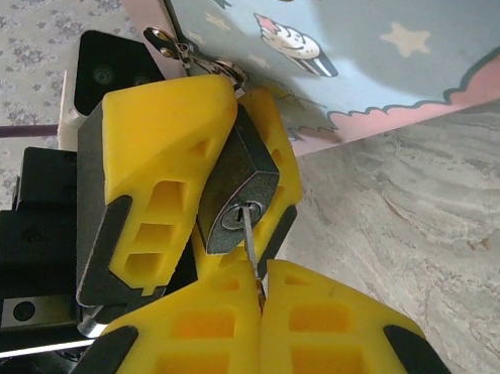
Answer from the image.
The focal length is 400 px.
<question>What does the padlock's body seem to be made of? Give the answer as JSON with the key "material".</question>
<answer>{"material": "metal"}</answer>
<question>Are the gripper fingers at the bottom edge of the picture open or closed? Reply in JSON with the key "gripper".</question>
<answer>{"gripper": "closed"}</answer>
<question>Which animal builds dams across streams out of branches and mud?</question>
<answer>Beavers build dams from branches and mud.</answer>
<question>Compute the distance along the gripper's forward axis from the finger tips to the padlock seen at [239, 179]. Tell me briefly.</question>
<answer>Close to 1.3 cm.</answer>
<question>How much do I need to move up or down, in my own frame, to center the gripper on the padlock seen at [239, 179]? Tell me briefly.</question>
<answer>Moving 2.1 cm up aligns it.</answer>
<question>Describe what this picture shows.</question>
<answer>Yellow and black gripper fingers at the bottom hold a key in a padlock, which is held by another yellow and black gripper beside a pastel printed panel and a marbled grey surface.</answer>
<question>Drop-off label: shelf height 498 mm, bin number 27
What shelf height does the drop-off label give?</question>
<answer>The label gives a shelf height of 498 mm.</answer>
